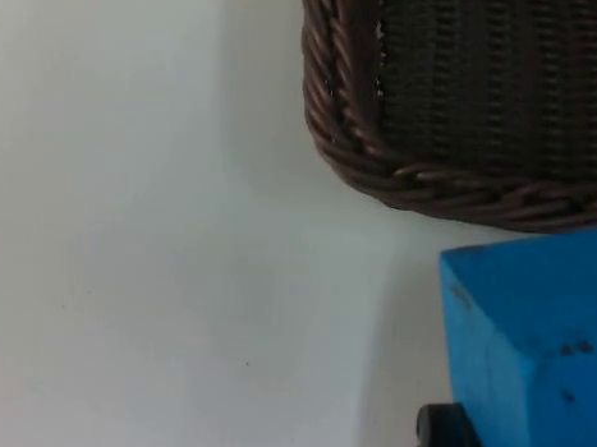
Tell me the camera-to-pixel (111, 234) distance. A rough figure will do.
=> around 28 cm
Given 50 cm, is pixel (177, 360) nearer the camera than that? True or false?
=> true
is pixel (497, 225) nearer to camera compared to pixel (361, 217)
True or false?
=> true
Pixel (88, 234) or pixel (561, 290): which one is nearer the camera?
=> pixel (561, 290)
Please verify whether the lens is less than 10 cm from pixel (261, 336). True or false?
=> false
